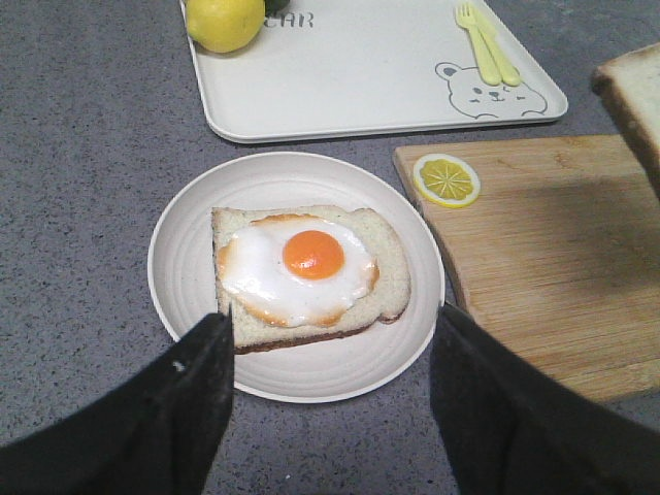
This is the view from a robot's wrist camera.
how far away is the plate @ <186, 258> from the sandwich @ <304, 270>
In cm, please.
8.3 centimeters
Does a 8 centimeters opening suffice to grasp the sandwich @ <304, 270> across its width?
No
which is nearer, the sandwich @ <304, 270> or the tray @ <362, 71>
The sandwich
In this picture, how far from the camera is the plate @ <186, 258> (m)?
0.347 meters
